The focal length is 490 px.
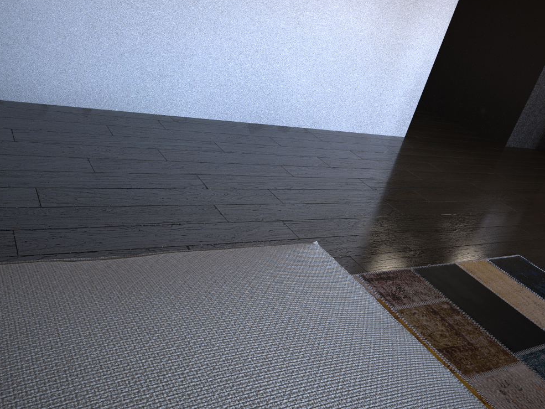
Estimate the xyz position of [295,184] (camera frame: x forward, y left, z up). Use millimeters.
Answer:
(2595, -123, 108)

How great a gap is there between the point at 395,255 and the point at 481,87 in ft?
12.8

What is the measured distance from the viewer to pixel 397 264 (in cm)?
207

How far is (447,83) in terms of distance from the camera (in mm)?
5659

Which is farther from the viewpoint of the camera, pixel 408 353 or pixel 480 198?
pixel 480 198

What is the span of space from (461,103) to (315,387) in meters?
5.38

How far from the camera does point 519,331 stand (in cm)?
182

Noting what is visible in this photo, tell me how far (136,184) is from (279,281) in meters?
1.27

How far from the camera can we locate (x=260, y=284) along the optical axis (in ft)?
3.21

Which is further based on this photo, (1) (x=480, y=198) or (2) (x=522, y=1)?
(2) (x=522, y=1)

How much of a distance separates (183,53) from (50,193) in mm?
1419

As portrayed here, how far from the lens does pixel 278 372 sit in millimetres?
745

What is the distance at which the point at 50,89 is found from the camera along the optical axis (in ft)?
8.72

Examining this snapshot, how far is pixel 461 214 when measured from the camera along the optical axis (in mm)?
2847

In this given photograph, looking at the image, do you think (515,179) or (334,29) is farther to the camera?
(515,179)

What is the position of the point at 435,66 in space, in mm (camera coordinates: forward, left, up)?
(5803, -1915, 1628)

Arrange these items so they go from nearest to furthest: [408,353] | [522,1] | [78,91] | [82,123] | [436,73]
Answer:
[408,353] → [82,123] → [78,91] → [522,1] → [436,73]

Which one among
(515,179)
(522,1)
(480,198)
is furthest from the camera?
(522,1)

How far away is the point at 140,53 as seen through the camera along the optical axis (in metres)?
2.80

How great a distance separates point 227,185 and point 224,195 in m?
0.13

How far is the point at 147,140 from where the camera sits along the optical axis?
8.50 feet

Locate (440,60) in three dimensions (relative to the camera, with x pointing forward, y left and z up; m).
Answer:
(5.74, -1.96, 1.67)

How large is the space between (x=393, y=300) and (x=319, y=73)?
2132 mm
